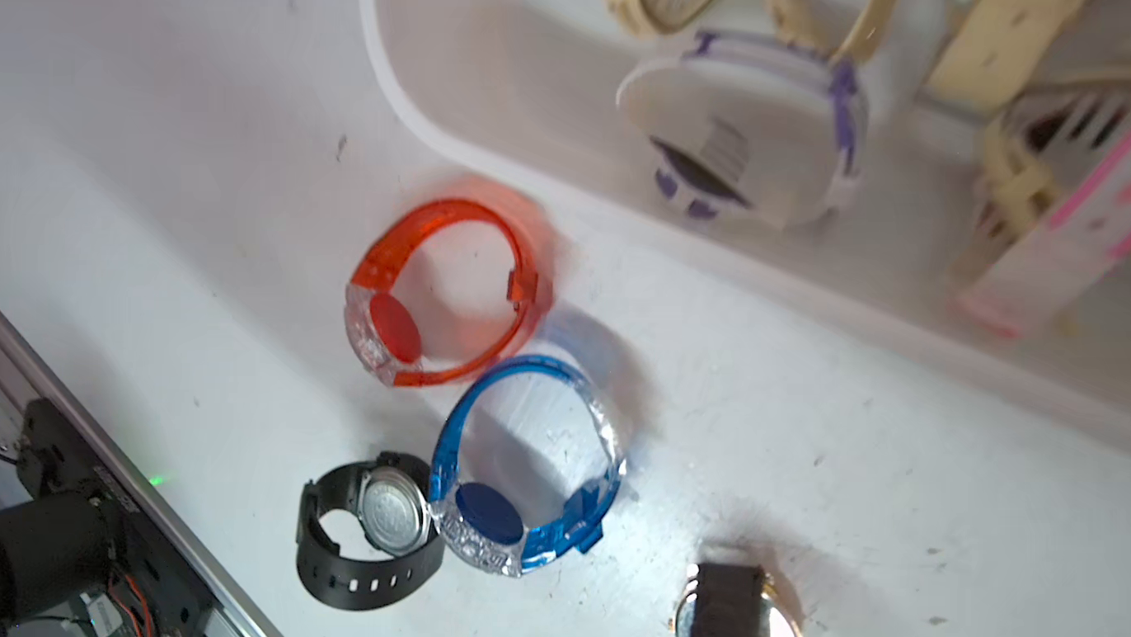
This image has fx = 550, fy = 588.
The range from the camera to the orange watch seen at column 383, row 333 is 213 millimetres.
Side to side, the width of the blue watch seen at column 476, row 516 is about 67 millimetres.
